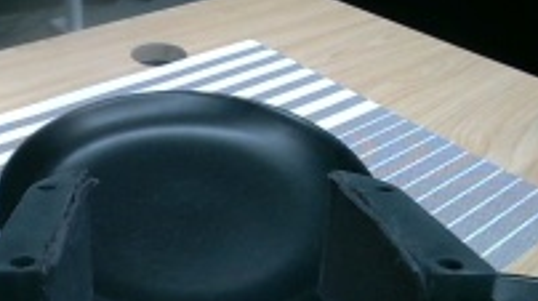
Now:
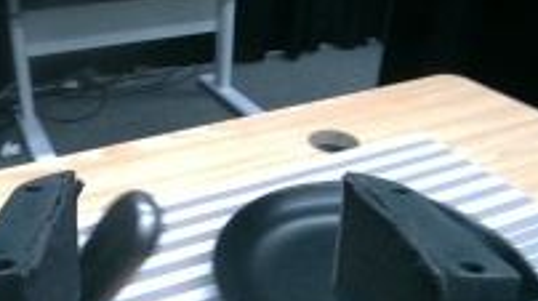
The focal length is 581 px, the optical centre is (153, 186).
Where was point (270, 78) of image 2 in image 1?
hidden
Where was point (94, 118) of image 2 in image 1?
out of view
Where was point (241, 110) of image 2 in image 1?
hidden
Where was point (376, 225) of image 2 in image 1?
on the gripper
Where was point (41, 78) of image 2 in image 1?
out of view
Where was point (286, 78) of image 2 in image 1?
hidden
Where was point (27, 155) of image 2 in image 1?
out of view
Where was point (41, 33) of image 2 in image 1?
out of view
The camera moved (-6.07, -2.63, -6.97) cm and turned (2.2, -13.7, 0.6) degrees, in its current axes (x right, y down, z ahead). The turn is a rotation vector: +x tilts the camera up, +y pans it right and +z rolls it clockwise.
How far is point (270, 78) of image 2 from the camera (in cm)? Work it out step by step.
Same point in image 1: hidden, so can't triangulate
Depth ≈ 226.1 cm
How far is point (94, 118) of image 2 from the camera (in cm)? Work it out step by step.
Same point in image 1: out of view, so can't triangulate
Depth ≈ 198.2 cm
